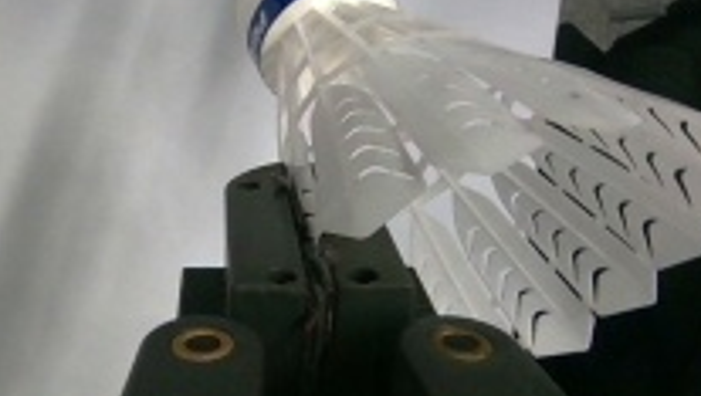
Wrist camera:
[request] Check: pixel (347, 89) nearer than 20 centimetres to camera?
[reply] yes
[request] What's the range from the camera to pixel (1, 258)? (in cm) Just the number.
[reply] 18.5
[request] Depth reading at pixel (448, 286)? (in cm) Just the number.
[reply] 12.6
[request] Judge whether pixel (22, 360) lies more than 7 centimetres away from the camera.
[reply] yes
